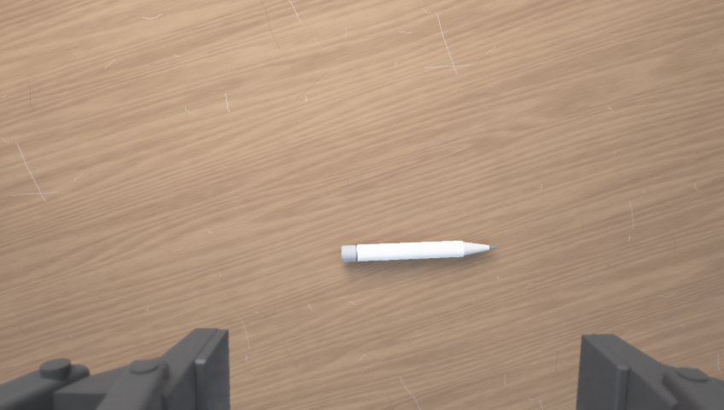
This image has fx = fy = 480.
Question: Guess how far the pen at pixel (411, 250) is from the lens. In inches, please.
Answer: Approximately 10.5 in.

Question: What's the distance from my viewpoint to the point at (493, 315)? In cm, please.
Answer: About 28.5 cm.

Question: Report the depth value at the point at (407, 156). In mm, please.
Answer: Maybe 269 mm.

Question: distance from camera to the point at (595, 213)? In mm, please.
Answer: 279 mm.

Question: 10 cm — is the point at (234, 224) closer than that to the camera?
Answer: No.

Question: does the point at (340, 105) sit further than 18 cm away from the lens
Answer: Yes.

